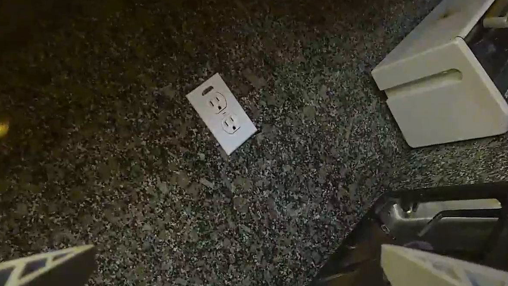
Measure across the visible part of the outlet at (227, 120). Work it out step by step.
Physical span ~ 11.2 cm
Edge pixels: (201, 83), (242, 142)
Apparent span = sqrt((242 - 201)**2 + (142 - 83)**2) = 72 px
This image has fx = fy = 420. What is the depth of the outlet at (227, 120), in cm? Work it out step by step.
Distance from the camera = focal length * physical span / apparent span = 420 * 11.2 / 72 = 65.3 cm
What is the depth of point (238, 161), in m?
0.656
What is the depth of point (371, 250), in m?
0.611
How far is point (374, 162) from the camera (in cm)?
79.6
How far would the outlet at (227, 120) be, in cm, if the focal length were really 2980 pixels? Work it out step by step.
Distance from the camera = focal length * physical span / apparent span = 2980 * 11.2 / 72 = 463.6 cm
